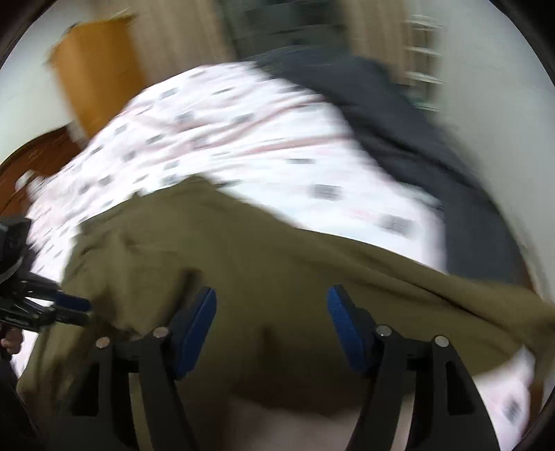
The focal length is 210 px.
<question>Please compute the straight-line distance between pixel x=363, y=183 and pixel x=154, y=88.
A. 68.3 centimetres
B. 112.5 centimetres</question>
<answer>A</answer>
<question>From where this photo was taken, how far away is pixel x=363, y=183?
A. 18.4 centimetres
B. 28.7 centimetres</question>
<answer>B</answer>
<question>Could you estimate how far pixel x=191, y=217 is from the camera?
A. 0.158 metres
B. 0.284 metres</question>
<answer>B</answer>
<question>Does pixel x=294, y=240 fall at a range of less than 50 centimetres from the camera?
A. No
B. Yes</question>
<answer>B</answer>
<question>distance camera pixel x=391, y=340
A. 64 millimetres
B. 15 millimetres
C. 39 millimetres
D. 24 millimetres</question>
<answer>A</answer>
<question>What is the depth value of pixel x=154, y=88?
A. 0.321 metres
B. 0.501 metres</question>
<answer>B</answer>
